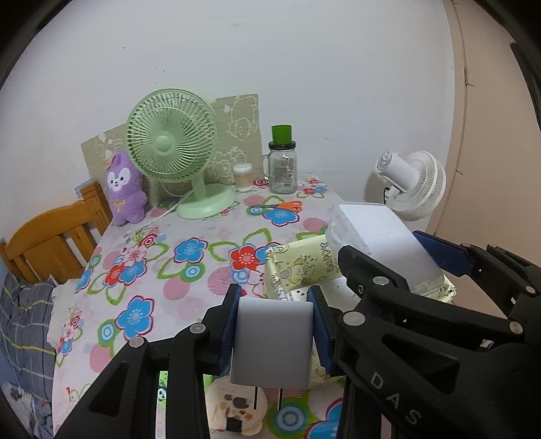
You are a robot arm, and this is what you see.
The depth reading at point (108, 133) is 42.4 centimeters.
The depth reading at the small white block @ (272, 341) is 8.7 centimeters.
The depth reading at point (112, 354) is 21.2 centimeters.
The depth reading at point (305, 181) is 62.9 centimeters.
